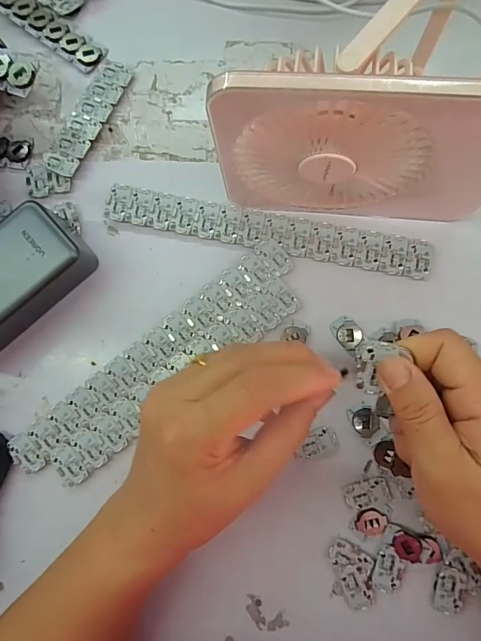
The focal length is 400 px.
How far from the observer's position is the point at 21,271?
0.27m

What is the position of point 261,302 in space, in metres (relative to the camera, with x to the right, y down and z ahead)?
(0.015, -0.013, 0.301)

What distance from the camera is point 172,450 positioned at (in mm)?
176

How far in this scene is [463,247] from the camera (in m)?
0.29

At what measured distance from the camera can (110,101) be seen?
33.4 centimetres

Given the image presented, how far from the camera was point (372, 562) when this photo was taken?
0.896 feet

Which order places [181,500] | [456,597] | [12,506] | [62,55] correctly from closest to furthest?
[181,500]
[456,597]
[12,506]
[62,55]

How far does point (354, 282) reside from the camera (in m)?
0.30

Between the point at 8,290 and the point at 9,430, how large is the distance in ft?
0.37

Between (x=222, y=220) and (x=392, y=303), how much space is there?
0.469ft

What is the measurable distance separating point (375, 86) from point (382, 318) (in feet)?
0.52

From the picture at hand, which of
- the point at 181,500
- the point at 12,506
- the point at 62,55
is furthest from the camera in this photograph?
the point at 62,55

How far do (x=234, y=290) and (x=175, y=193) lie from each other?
0.09m

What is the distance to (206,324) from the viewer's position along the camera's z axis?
0.30 meters

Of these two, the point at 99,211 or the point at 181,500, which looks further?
the point at 99,211

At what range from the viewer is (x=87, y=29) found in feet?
1.14

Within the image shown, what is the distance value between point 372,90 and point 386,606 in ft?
1.03

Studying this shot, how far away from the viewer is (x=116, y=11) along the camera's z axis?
0.35 meters

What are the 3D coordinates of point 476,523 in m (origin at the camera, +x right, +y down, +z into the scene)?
(0.109, 0.094, 0.186)

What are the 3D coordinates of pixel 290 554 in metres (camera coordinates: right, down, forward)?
(0.035, 0.164, 0.282)

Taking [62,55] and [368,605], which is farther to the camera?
[62,55]

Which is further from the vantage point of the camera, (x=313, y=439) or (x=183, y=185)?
(x=183, y=185)

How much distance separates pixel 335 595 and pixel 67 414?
0.23 metres
